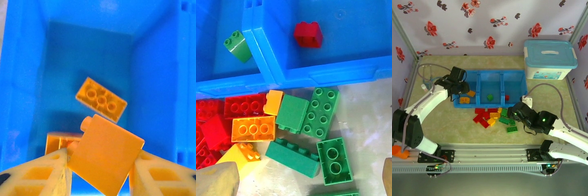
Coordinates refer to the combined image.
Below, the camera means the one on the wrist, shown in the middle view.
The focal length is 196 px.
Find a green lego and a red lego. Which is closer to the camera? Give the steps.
Green lego: at (238, 45), depth ≈ 29.0 cm
Red lego: at (308, 34), depth ≈ 25.7 cm
Compare the depths: 25.7 < 29.0
Closer to the camera: red lego
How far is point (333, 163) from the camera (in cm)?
22.2
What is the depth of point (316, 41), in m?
0.264
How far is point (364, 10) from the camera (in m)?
0.278
